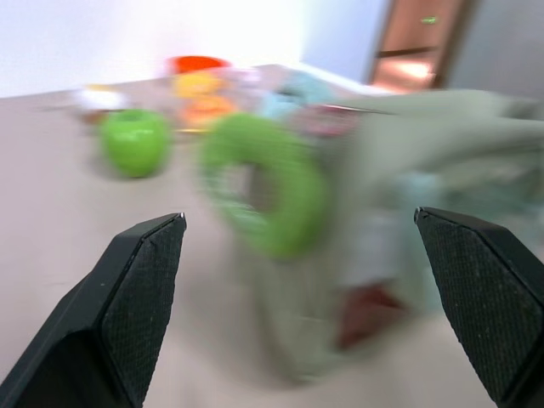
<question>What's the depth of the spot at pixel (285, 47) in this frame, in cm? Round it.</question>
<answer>~86 cm</answer>
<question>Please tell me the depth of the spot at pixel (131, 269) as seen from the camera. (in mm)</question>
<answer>~67 mm</answer>
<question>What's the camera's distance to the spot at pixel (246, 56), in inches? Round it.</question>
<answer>~32 in</answer>
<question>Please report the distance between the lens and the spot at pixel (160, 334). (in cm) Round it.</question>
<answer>~8 cm</answer>
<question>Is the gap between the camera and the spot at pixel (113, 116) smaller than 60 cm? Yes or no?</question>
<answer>yes</answer>
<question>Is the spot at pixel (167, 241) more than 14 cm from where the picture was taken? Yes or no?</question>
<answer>no</answer>
